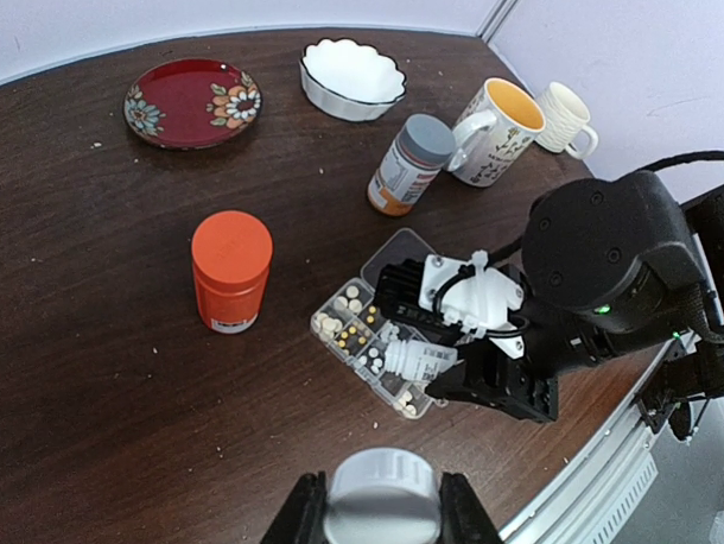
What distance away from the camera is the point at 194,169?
0.378 m

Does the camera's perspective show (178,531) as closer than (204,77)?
Yes

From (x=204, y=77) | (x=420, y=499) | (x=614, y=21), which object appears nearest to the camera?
(x=420, y=499)

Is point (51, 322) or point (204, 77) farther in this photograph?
point (204, 77)

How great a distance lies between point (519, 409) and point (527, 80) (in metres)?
0.769

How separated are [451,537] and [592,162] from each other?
0.812 metres

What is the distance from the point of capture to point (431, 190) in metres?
0.470

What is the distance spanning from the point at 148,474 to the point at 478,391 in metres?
0.251

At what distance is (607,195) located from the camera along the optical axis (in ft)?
0.462

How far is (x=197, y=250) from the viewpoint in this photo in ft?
0.759

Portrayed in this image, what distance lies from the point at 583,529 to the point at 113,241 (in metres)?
0.567

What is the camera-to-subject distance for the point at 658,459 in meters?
0.408

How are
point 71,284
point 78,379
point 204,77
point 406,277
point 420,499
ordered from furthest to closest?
point 204,77 > point 71,284 > point 78,379 > point 406,277 > point 420,499

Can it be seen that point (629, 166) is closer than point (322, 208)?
No

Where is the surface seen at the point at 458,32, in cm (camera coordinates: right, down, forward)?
(20.2, -51.6, 73.8)

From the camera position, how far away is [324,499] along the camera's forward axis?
0.274 feet

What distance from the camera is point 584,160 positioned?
2.308ft

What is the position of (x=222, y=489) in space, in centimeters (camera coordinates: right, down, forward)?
(-10.9, 16.5, 26.3)

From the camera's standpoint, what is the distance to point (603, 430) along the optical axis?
0.401m

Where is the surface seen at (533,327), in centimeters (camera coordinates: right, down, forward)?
(10.6, 3.4, 23.0)

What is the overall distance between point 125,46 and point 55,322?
15.58 inches

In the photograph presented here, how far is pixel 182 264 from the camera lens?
33.2cm

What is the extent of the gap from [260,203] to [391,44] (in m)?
0.414
